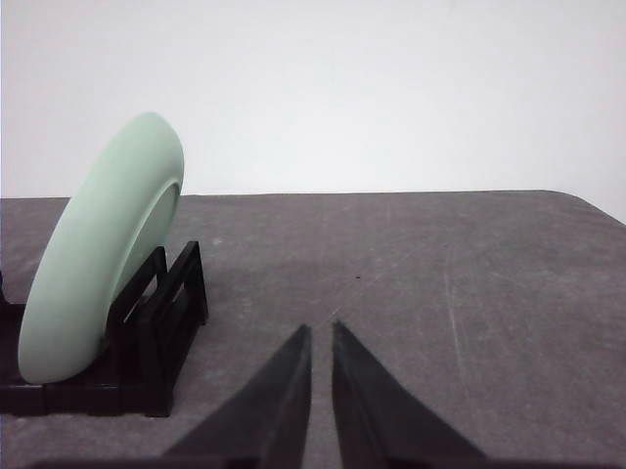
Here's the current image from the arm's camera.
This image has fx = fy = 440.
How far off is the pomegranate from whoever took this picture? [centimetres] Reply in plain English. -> This photo doesn't show any pomegranate.
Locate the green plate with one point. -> 99,265
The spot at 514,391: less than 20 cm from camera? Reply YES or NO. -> NO
